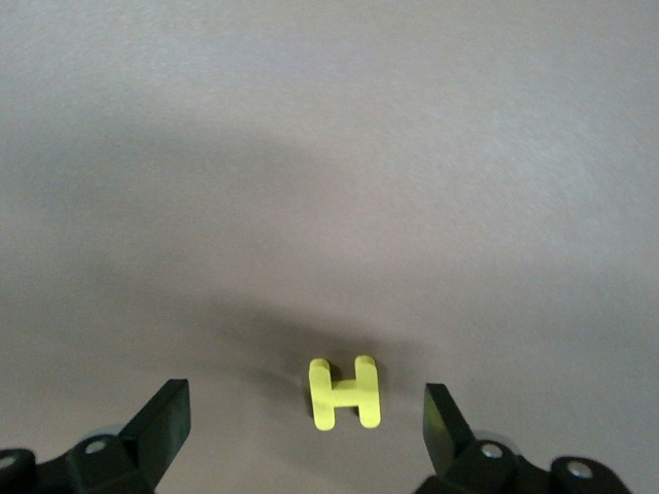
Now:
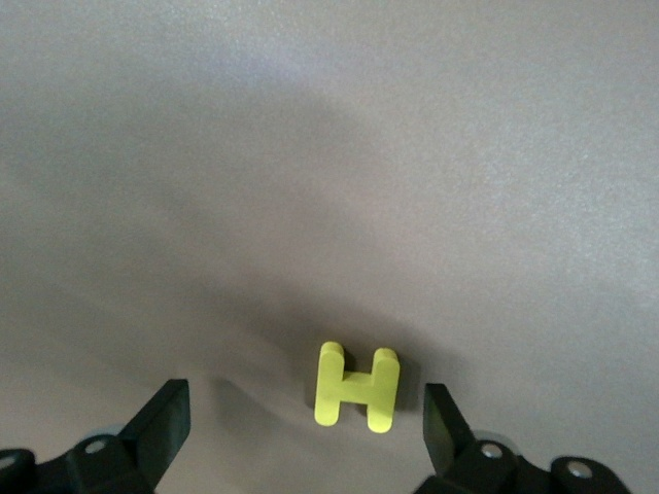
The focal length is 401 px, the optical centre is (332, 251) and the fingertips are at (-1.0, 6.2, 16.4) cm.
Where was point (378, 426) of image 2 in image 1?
[370, 422]
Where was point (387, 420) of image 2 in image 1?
[377, 415]
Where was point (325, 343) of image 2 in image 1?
[312, 360]
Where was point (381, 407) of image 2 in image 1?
[370, 405]
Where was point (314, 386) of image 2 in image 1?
[309, 397]
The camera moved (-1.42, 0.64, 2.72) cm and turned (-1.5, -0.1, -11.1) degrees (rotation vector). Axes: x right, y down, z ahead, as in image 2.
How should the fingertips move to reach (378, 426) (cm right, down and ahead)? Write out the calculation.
In image 1: (370, 422)
Lens distortion: small
Corrected for the turn = (370, 422) rotated by (1.5, 0.1, 11.1) degrees = (338, 414)
Parallax in x = 338 − 378 = -40 px
Pixels from centre = 338 − 332 = 6 px
Depth = (focal length × move right − pixels from centre × move ahead) / parallax = (401 × (-1.42) − 6 × 2.72) / (-40) = (-569.42 − 16.32) / (-40) = -585.74 / (-40) = 14.6 cm
Right of the camera = (x − centre x) × depth / focal length = (378 − 332) × 14.6 / 401 = 1.7 cm
Down from the camera = (y − centre y) × depth / focal length = (426 − 251) × 14.6 / 401 = 6.4 cm
From the fingertips = (right, down, depth) − fingertips = (1.7, 6.4, 14.6) − (-1.0, 6.2, 16.4) = (2.7, 0.2, -1.8) cm
Is that point where the fingertips would close? maybe
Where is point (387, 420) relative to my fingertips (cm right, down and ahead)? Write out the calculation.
In image 1: (377, 415)
Lens distortion: small
Corrected for the turn = (377, 415) rotated by (1.5, 0.1, 11.1) degrees = (346, 409)
Parallax in x = 346 − 387 = -41 px
Pixels from centre = 346 − 332 = 14 px
Depth = (focal length × move right − pixels from centre × move ahead) / parallax = (401 × (-1.42) − 14 × 2.72) / (-41) = (-569.42 − 38.08) / (-41) = -607.5 / (-41) = 14.8 cm
Right of the camera = (x − centre x) × depth / focal length = (387 − 332) × 14.8 / 401 = 2.0 cm
Down from the camera = (y − centre y) × depth / focal length = (420 − 251) × 14.8 / 401 = 6.2 cm
From the fingertips = (right, down, depth) − fingertips = (2.0, 6.2, 14.8) − (-1.0, 6.2, 16.4) = (3.0, 0.0, -1.6) cm
Is that point where the fingertips would close? maybe
